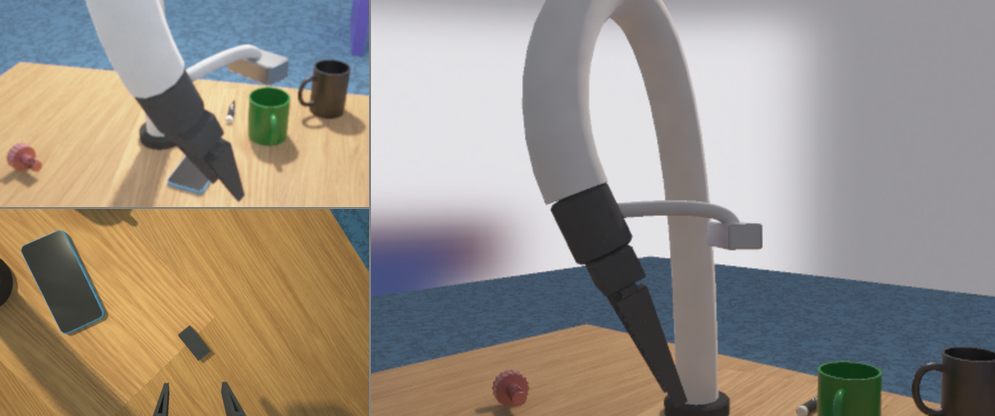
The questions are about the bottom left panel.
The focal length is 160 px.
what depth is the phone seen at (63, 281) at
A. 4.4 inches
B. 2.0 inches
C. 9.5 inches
C
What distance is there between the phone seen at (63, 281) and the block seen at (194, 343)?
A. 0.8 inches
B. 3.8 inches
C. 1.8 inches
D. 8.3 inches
D
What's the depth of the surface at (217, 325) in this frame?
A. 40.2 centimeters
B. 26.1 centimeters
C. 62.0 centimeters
B
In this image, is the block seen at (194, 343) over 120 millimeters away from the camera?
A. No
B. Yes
B
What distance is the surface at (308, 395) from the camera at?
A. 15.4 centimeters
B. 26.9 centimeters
B
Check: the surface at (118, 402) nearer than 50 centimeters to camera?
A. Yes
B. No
A
